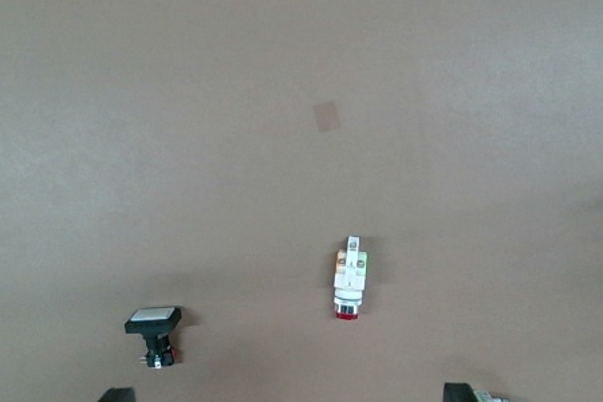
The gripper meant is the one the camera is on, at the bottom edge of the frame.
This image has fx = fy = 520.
Left or right: where is the red button seen at x=349, y=280 relative to the jaws?
Right.
What is the remaining forward travel for the fingers to reach the red button seen at x=349, y=280?
~34.6 centimetres.
